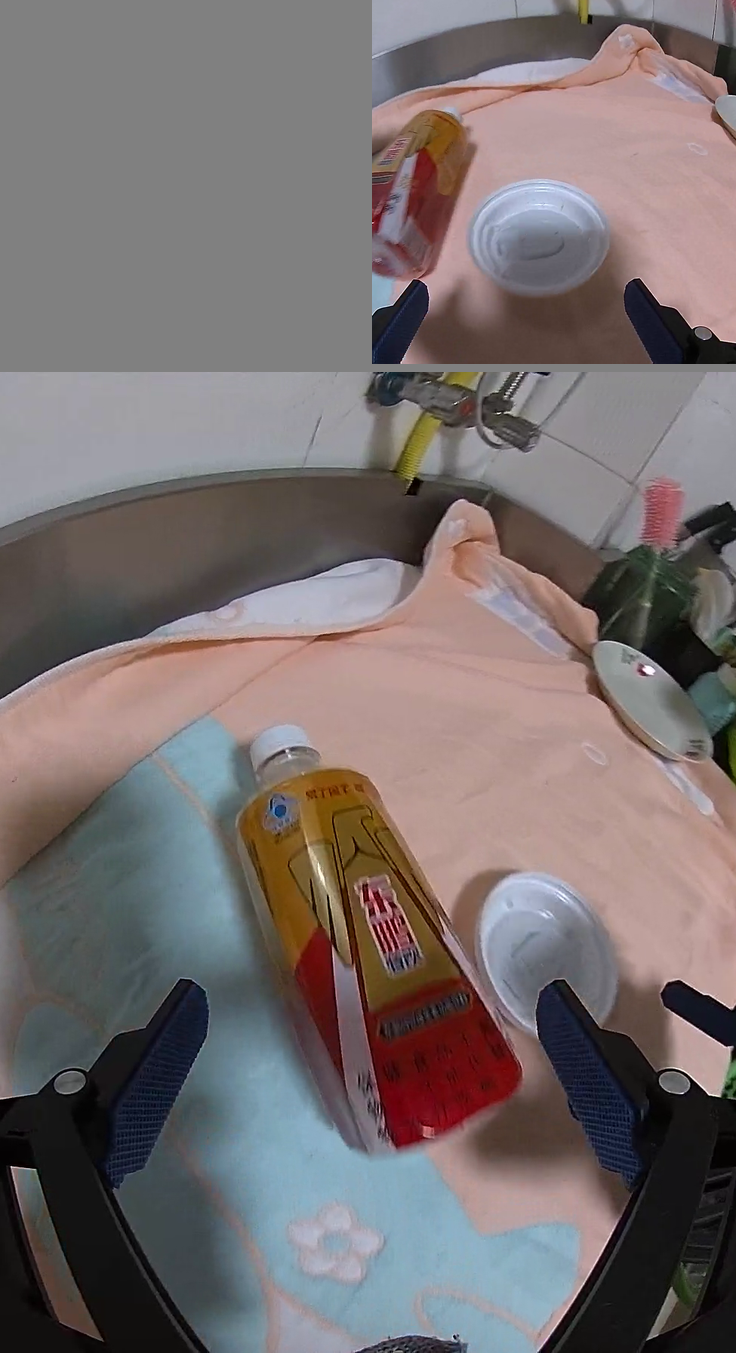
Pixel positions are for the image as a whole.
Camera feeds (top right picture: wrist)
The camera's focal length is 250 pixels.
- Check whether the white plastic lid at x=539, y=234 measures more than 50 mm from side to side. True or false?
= True.
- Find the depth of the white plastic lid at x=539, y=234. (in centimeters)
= 17.9
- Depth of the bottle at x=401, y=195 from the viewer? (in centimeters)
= 14.0
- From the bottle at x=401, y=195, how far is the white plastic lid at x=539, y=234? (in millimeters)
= 97
